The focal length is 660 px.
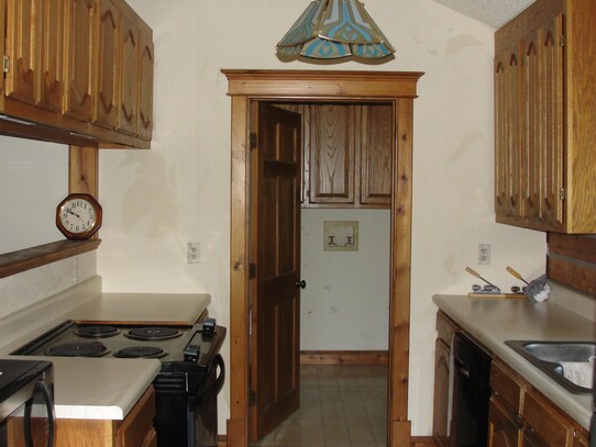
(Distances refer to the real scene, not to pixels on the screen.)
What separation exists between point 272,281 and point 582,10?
7.28 feet

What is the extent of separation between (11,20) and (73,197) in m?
1.55

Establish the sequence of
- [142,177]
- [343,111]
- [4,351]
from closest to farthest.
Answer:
[4,351] → [142,177] → [343,111]

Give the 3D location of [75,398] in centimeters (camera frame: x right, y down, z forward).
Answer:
(-60, 47, 176)

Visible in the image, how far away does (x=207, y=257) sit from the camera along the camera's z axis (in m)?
3.61

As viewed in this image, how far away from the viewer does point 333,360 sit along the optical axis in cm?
547

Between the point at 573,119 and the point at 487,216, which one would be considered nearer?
the point at 573,119

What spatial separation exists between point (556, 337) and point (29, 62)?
2.21 meters

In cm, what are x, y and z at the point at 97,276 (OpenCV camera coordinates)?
(-110, 29, 356)

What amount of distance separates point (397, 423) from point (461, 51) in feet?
6.87

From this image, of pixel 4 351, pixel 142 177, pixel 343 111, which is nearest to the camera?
pixel 4 351

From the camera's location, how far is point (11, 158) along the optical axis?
10.5 ft

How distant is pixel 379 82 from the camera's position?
3.58 meters

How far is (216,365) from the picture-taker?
8.96ft

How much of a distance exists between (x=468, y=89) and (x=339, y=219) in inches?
79.9

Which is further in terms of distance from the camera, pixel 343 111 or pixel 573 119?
pixel 343 111

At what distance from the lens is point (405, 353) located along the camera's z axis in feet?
12.1

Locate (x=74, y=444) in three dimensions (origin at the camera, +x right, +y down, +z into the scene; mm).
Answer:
(-593, 585, 1726)

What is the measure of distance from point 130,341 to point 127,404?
0.90 metres

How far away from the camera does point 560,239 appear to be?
350 centimetres

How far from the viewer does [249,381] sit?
12.1 ft

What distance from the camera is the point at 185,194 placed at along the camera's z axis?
3.60 metres

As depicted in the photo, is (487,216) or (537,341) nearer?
(537,341)
